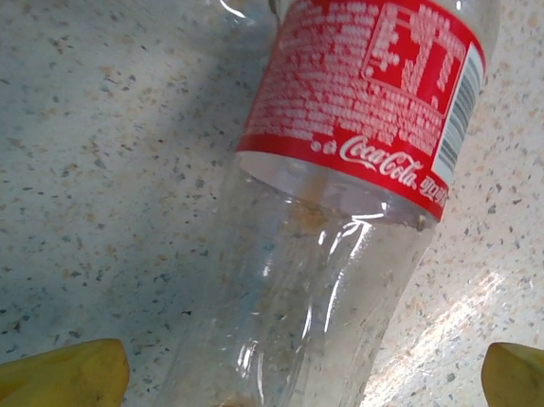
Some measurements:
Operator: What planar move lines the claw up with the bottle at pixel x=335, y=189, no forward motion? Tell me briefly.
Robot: 0.3 in to the right and 1.7 in up.
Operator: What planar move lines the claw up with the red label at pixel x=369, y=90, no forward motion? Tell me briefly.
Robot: 0.6 in to the right and 2.5 in up.
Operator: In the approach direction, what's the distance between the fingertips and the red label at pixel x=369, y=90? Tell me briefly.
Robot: Something like 0.8 in.
